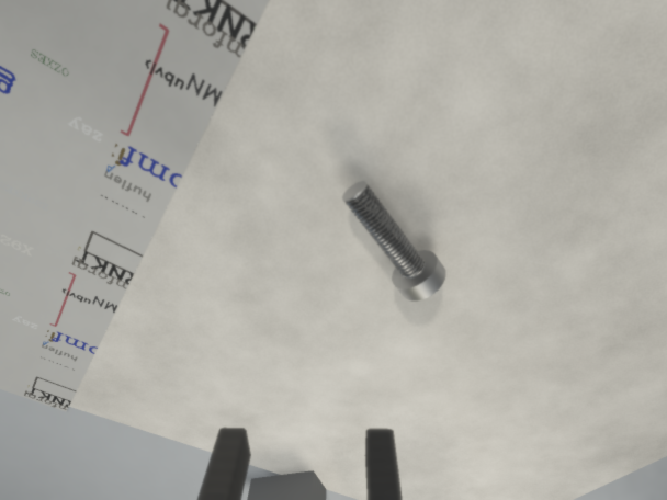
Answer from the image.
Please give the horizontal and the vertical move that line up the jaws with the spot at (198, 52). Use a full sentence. To line the gripper up with the spot at (198, 52), it should move 4.3 cm to the left and 8.8 cm up.
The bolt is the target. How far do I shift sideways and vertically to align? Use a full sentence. To center the bolt on the tool axis, the gripper moves 3.1 cm to the right and 1.6 cm up.
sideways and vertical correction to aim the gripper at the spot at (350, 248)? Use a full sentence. The planar move that aligns the end effector with the spot at (350, 248) is 1.3 cm to the right and 0.4 cm up.
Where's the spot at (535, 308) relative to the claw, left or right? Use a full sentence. The spot at (535, 308) lies to the gripper's right.
